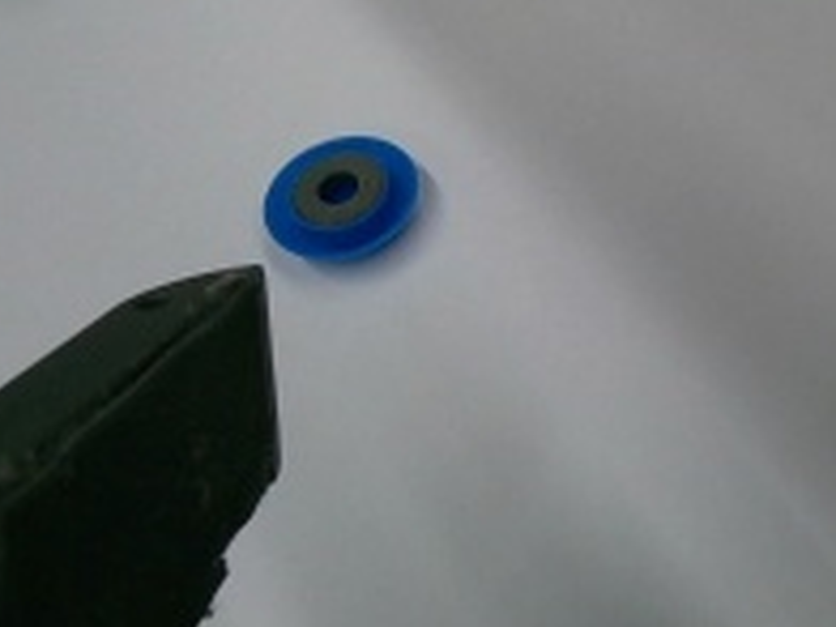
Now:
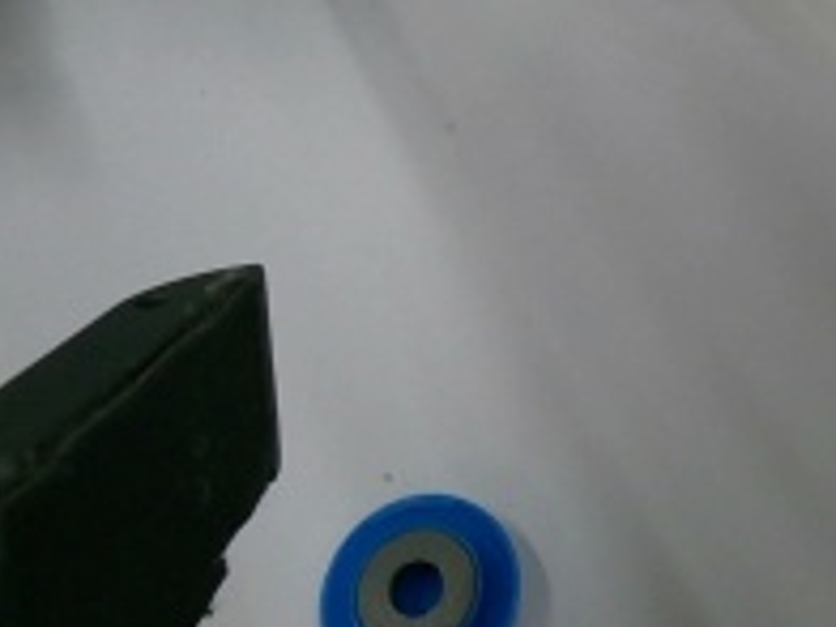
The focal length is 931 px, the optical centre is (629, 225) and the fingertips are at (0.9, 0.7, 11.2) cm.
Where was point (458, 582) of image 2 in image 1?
[370, 183]
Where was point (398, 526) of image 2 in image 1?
[328, 153]
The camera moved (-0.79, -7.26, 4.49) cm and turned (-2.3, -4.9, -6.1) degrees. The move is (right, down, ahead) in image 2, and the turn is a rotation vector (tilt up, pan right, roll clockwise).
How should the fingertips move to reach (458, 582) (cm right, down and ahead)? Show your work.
In image 1: (370, 183)
Lens distortion: small
Without the rotation = (370, 183) rotated by (2.3, 4.9, 6.1) degrees = (461, 124)
Parallax in y = 124 - 582 = -458 px
Pixels from centre = 124 - 225 = -101 px
Depth = (focal length * move down - pixels from centre * move ahead) / parallax = (931 * (-7.26) - (-101) * 4.49) / (-458) = (-6759.06 - (-453.49)) / (-458) = -6305.57 / (-458) = 13.8 cm
Right of the camera = (x - centre x) * depth / focal length = (458 - 629) * 13.8 / 931 = -2.5 cm
Down from the camera = (y - centre y) * depth / focal length = (582 - 225) * 13.8 / 931 = 5.3 cm
From the fingertips = (right, down, depth) - fingertips = (-2.5, 5.3, 13.8) - (0.9, 0.7, 11.2) = (-3.4, 4.6, 2.6) cm
Would the fingertips close on that exact spot? no
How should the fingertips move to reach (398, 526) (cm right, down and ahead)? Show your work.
In image 1: (328, 153)
Lens distortion: small
Without the rotation = (328, 153) rotated by (2.3, 4.9, 6.1) degrees = (424, 91)
Parallax in y = 91 - 526 = -435 px
Pixels from centre = 91 - 225 = -134 px
Depth = (focal length * move down - pixels from centre * move ahead) / parallax = (931 * (-7.26) - (-134) * 4.49) / (-435) = (-6759.06 - (-601.66)) / (-435) = -6157.4 / (-435) = 14.2 cm
Right of the camera = (x - centre x) * depth / focal length = (398 - 629) * 14.2 / 931 = -3.5 cm
Down from the camera = (y - centre y) * depth / focal length = (526 - 225) * 14.2 / 931 = 4.6 cm
From the fingertips = (right, down, depth) - fingertips = (-3.5, 4.6, 14.2) - (0.9, 0.7, 11.2) = (-4.4, 3.9, 3.0) cm
Would the fingertips close on that exact spot? no
